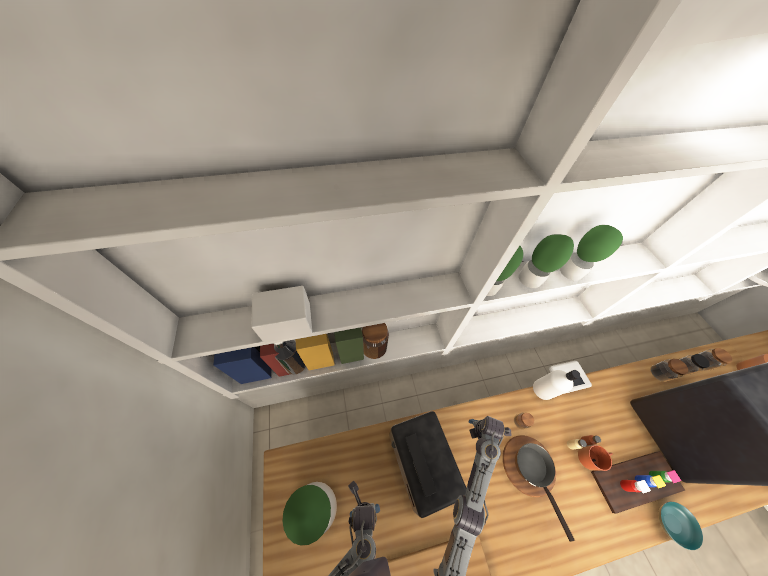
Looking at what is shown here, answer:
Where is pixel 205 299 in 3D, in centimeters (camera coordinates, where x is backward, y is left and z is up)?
(-74.5, 47.5, -3.1)

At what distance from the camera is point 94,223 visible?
1.294 feet

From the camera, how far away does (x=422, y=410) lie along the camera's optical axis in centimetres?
229.0

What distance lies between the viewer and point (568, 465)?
134.1cm

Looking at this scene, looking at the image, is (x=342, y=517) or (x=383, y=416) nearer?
(x=342, y=517)

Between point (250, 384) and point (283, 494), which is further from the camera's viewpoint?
point (283, 494)

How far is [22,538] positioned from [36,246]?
812 millimetres

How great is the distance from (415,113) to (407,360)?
1.834m

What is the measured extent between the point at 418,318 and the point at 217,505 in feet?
4.961

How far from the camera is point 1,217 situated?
1.272ft

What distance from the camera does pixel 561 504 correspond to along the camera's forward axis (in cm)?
125.7

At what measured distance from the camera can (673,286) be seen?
53.79 inches

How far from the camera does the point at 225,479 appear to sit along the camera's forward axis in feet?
5.344

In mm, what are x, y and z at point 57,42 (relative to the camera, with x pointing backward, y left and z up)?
(-314, 366, 275)

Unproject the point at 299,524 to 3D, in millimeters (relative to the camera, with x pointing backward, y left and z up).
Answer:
(-946, 286, -799)

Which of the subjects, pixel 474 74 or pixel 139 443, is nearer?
pixel 474 74

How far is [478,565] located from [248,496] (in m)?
1.537

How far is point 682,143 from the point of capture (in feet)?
1.923

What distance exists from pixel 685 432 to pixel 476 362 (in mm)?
1375

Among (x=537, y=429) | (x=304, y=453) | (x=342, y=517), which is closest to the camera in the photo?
(x=342, y=517)

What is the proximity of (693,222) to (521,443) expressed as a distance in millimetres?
1123

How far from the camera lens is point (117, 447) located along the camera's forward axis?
0.955 m

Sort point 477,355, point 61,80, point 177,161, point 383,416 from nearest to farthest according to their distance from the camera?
point 61,80 → point 177,161 → point 383,416 → point 477,355
